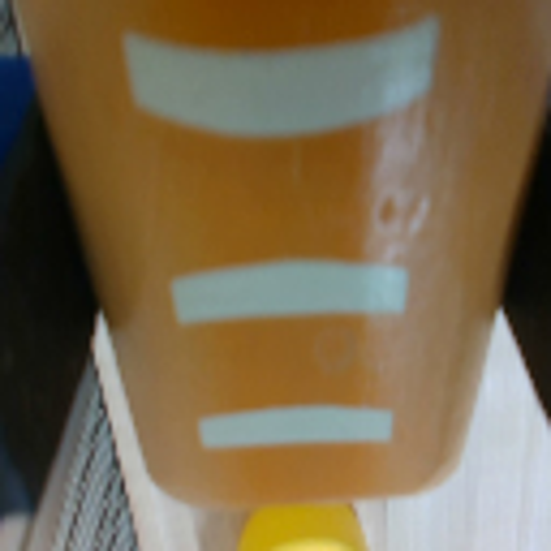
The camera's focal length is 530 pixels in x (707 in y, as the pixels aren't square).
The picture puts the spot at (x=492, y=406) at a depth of 350 millimeters.
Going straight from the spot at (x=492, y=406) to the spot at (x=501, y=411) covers 7 millimeters.
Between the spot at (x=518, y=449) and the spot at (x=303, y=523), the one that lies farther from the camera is the spot at (x=518, y=449).
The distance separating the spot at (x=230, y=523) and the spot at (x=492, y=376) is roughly 187 millimeters.
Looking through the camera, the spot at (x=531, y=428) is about 362 millimeters away.
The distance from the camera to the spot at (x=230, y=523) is 363 millimeters.
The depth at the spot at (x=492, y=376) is 339 millimeters.
